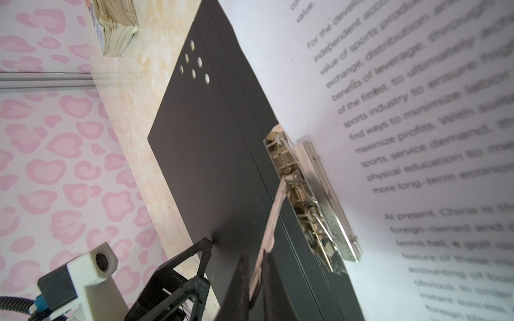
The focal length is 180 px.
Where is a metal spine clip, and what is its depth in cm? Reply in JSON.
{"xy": [331, 239], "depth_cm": 11.1}
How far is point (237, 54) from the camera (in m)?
0.123
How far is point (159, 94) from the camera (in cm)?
23.4
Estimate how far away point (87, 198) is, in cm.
52.0
